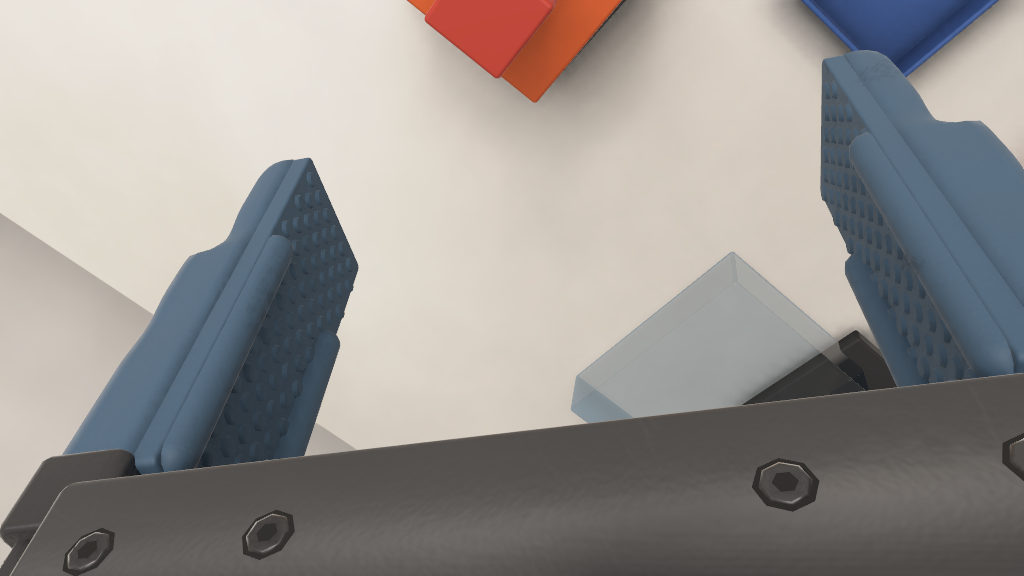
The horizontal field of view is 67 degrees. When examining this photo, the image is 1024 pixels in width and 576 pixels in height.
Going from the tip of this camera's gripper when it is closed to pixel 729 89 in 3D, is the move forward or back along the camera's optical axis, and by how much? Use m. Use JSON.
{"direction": "forward", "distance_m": 0.309}

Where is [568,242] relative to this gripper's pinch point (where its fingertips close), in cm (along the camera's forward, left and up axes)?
(38.7, -2.9, 0.9)

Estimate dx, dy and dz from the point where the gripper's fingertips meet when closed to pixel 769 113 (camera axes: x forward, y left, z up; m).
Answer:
(0.313, -0.144, 0.082)

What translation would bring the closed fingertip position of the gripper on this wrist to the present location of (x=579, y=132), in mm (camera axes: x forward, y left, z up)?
(341, -32, 76)

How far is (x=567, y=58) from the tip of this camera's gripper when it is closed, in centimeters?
26.8

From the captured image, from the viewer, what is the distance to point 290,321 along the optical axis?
132 millimetres

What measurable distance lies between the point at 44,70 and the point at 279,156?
0.559ft

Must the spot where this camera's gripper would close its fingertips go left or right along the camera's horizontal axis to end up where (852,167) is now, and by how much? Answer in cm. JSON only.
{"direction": "right", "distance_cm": 4.3}

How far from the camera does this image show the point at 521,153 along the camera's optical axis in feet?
1.67

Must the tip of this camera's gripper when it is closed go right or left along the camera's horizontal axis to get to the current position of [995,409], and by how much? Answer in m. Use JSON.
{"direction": "right", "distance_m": 0.027}

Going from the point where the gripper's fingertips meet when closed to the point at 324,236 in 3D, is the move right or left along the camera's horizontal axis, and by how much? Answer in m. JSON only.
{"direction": "left", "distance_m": 0.047}

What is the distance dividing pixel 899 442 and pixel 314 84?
1.623 feet

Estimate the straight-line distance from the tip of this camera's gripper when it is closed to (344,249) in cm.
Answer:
4.8

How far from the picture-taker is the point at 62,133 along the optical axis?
56.2cm

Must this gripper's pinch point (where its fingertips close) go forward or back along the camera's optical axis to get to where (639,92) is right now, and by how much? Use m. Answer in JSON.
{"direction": "forward", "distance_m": 0.320}

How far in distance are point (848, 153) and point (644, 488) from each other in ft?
0.28

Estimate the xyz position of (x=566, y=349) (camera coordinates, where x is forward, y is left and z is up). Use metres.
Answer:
(0.591, -0.041, -0.047)

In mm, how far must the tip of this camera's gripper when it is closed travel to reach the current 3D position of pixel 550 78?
272

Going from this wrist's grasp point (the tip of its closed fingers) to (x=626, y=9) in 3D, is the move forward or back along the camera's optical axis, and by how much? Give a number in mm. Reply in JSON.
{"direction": "forward", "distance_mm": 294}

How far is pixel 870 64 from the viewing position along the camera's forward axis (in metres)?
0.13
